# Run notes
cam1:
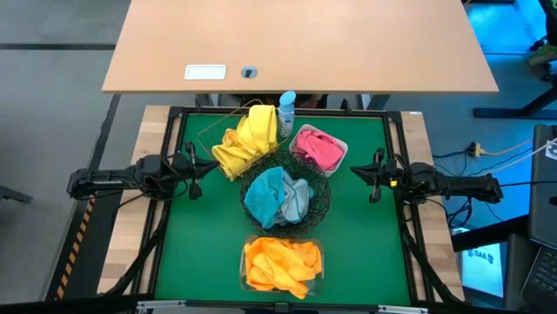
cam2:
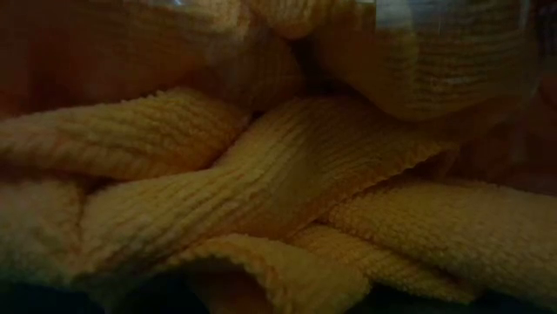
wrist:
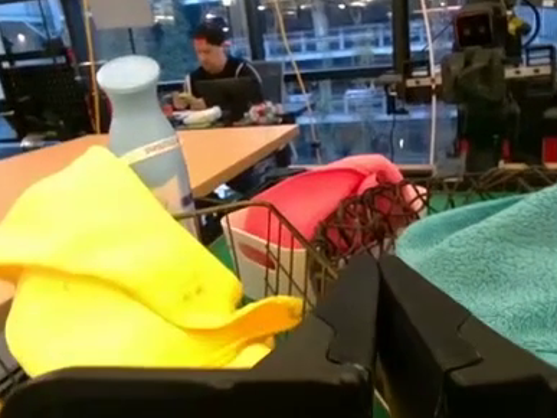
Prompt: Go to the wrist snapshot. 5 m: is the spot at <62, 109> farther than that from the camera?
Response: No.

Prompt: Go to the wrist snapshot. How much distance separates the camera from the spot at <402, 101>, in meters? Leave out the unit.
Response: 1.23

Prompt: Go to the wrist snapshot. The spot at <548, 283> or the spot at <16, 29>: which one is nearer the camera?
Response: spot at <548, 283>

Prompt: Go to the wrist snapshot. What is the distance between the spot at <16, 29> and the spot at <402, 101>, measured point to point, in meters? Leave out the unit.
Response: 3.78

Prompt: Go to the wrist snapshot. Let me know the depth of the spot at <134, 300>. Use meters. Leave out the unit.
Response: 0.28

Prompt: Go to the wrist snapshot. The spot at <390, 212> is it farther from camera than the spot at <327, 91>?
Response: No.

